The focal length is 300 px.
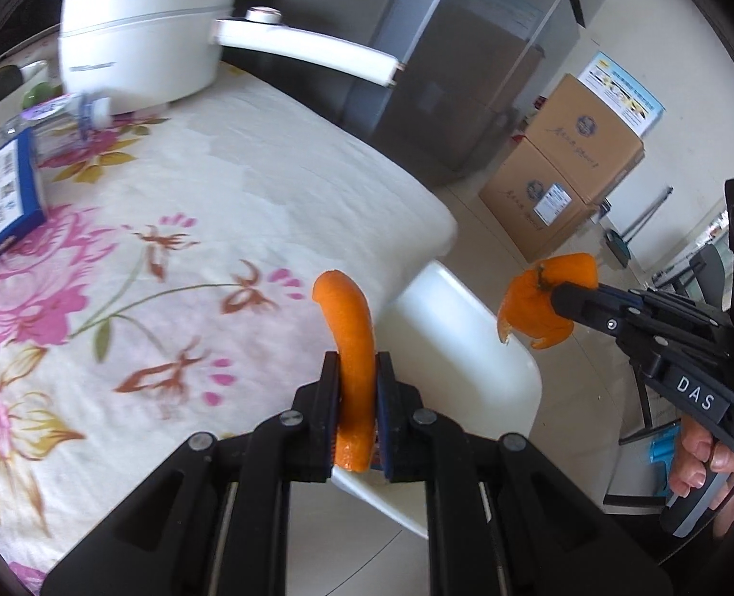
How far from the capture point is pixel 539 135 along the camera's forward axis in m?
0.718

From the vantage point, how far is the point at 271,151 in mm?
231

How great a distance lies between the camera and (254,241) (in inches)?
6.96

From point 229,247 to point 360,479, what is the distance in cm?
17.6

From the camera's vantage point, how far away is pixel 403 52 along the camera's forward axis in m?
0.294

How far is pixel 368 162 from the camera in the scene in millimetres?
272

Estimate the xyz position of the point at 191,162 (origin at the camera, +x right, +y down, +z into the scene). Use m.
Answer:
(-0.143, -0.111, 0.192)

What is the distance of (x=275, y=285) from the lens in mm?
166

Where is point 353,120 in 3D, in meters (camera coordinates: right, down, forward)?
(-0.020, -0.285, 0.412)

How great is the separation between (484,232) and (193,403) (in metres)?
0.916

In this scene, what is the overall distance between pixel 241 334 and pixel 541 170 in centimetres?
97.4

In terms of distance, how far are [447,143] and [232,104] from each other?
0.521 meters

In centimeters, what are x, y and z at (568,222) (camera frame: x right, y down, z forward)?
(63.5, -22.8, 74.5)

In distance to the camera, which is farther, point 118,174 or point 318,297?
point 118,174

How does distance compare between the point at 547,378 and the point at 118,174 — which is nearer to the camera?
the point at 118,174

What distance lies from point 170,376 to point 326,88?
0.494 m

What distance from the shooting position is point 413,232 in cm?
23.7

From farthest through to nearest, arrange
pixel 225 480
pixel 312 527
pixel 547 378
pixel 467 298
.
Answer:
pixel 547 378
pixel 312 527
pixel 467 298
pixel 225 480

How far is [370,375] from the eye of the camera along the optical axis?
104 mm

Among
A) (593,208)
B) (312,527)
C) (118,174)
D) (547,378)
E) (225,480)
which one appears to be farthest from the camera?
(593,208)

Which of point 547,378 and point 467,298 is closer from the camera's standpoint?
point 467,298

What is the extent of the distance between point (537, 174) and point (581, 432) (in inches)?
32.12

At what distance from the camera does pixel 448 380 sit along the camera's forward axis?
38.1 cm
